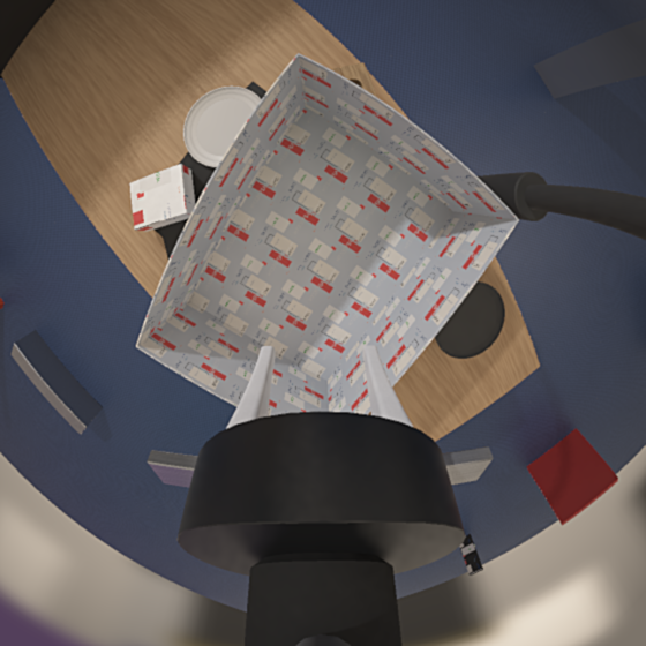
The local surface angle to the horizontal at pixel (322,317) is 0 degrees.
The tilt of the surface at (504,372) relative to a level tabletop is 0 degrees.
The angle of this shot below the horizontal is 68 degrees.
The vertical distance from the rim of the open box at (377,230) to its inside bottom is 0.18 m.
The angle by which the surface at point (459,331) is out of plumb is 90 degrees.
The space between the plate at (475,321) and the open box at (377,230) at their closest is 0.07 m.
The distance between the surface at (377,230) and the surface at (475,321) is 0.25 m.
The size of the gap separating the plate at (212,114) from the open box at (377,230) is 0.02 m.
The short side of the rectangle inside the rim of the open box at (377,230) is 0.29 m.
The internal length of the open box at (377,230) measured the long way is 0.37 m.
